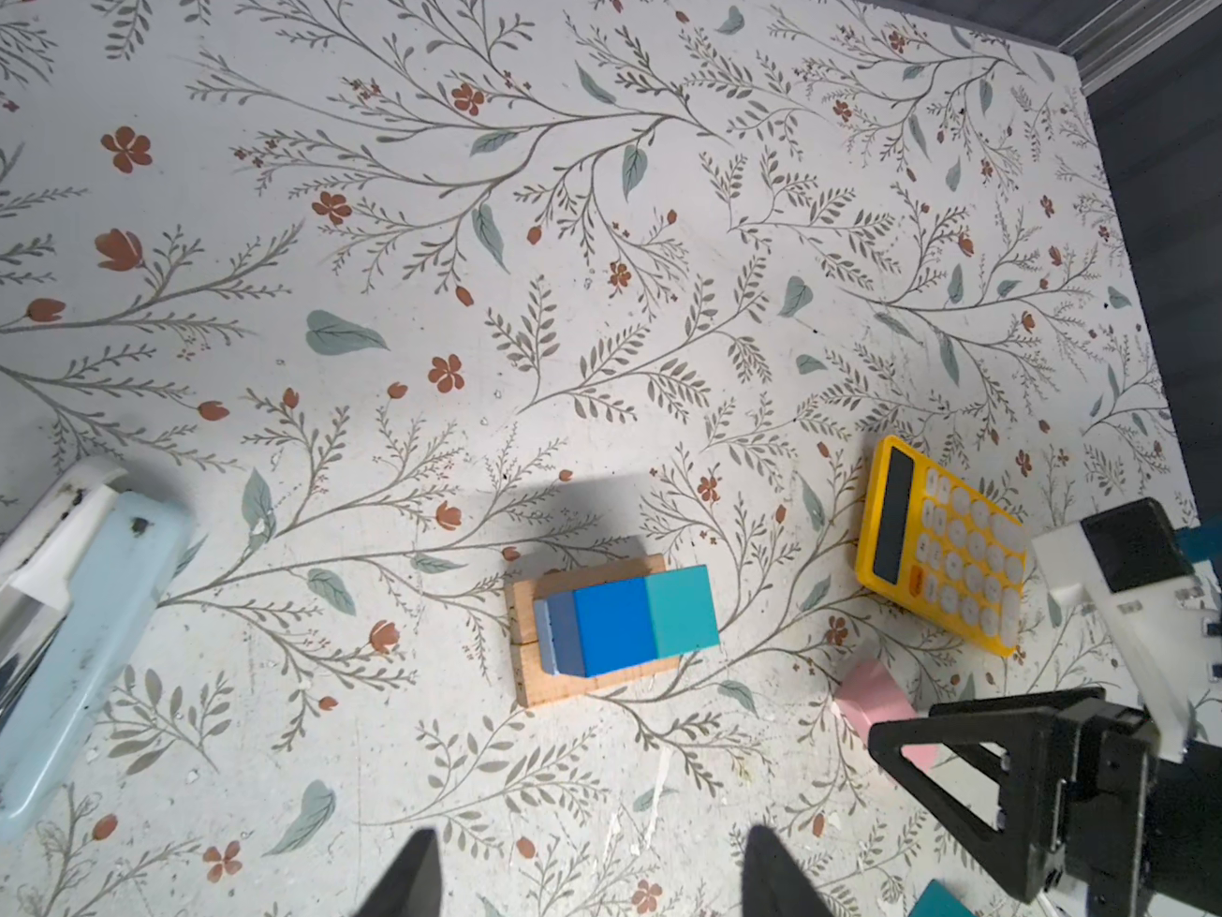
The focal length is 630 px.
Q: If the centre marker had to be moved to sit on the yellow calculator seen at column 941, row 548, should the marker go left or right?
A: right
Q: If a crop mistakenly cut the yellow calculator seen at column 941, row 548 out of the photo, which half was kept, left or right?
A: left
